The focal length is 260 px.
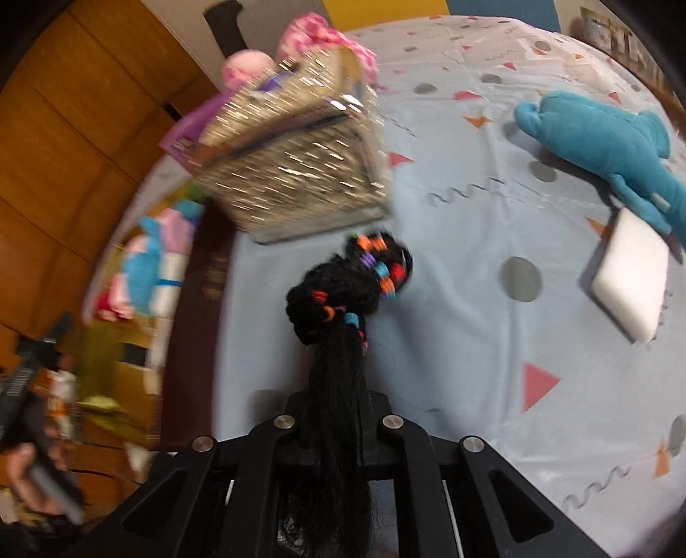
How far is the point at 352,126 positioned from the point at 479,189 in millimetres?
105

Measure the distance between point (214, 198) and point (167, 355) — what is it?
125 millimetres

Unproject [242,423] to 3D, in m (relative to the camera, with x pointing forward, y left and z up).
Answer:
(0.156, 0.064, -0.083)

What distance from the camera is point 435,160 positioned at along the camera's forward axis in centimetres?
19.1

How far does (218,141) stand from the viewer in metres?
0.14

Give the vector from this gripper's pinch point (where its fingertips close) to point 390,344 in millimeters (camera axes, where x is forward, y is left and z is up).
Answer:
(15, -29, 12)

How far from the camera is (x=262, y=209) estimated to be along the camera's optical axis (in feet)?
0.64

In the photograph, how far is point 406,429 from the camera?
6.9 cm

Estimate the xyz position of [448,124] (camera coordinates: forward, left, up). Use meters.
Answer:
(0.204, -0.111, 0.175)

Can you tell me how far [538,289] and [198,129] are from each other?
1.179 ft

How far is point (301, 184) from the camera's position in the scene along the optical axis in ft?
0.56

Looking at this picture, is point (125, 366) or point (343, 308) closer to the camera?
point (343, 308)

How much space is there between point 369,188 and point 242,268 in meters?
0.12

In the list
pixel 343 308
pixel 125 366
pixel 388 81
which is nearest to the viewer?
pixel 343 308

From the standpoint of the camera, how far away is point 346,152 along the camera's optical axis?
14.9 cm

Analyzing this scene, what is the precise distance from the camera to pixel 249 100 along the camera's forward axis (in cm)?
13.7

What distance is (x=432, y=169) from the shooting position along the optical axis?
0.615 ft

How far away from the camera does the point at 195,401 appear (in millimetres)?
163

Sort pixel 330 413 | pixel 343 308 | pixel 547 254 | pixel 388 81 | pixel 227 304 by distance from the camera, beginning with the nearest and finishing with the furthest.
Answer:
1. pixel 330 413
2. pixel 343 308
3. pixel 547 254
4. pixel 227 304
5. pixel 388 81

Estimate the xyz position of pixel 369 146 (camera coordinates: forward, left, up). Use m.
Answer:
(0.150, -0.021, 0.100)

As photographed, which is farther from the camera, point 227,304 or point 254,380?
point 227,304

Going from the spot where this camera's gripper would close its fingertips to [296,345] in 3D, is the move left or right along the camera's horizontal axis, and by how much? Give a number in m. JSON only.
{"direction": "left", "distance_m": 0.027}

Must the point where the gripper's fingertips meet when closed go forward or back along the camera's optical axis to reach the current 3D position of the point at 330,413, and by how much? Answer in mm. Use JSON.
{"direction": "back", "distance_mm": 56}

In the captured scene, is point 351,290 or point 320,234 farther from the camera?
point 320,234

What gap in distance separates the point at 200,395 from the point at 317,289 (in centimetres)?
13.9

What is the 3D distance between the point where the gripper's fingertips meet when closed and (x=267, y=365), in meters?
0.06
